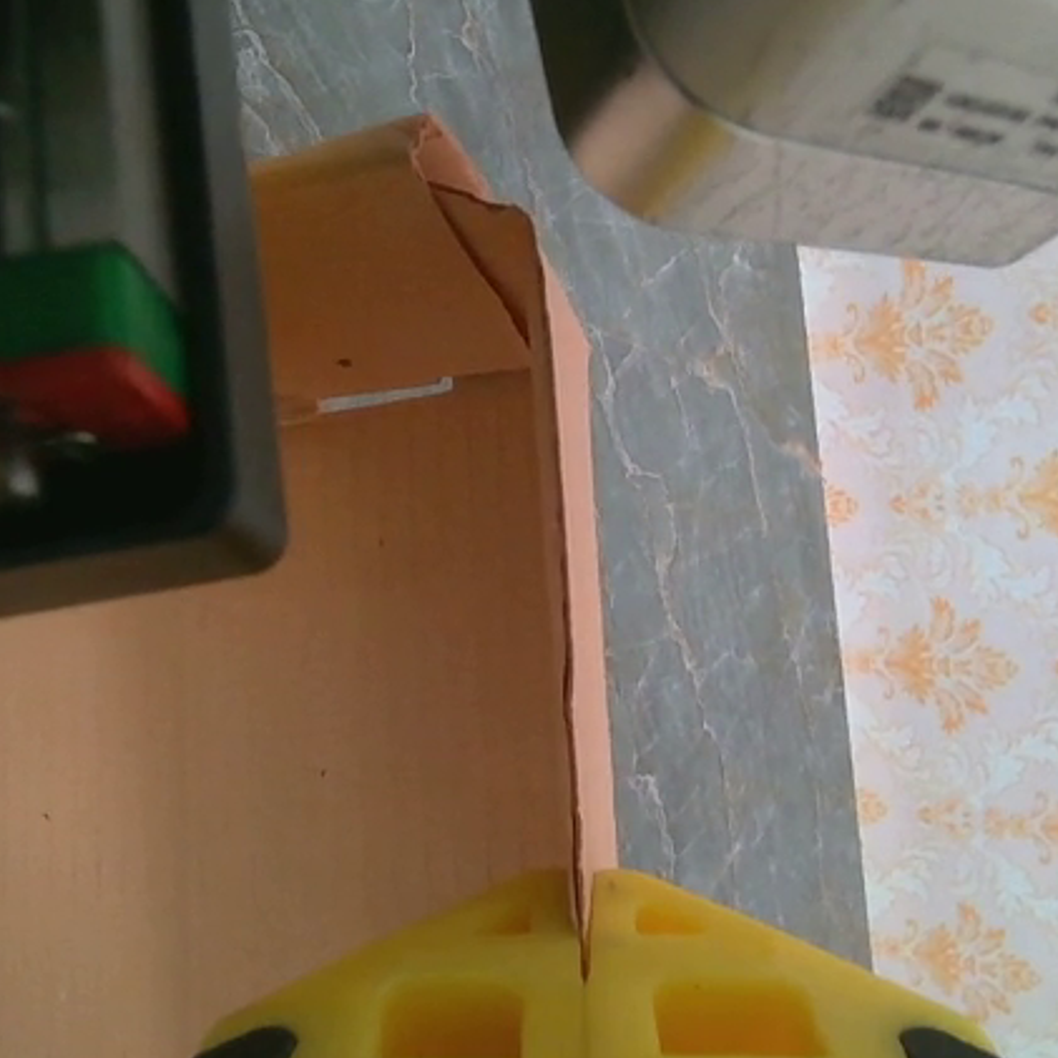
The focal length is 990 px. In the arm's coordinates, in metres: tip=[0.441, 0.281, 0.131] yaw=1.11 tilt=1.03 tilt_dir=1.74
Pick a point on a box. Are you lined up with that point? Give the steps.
Box: at (71, 833)
Where the gripper would land, going straight down: (151, 818)
Error right in the image ~ -0.007 m
Error up in the image ~ -0.002 m
Image right, in the arm's axes = (cos(yaw), sin(yaw)) = (cos(1.11), sin(1.11)) = (0.445, 0.896)
Image up, in the arm's axes = (-sin(yaw), cos(yaw)) = (-0.896, 0.445)
Move = error right * image right + error up * image up = -0.007 * (0.445, 0.896) + (-0.002) * (-0.896, 0.445) = (-0.001, -0.007) m
New position = tip + move = (0.441, 0.281) + (-0.001, -0.007) = (0.440, 0.274) m
Length of the move = sqrt((-0.001)**2 + (-0.007)**2) = 0.007 m
Lined up (within 0.02 m)? 0.007 < 0.02, so yes
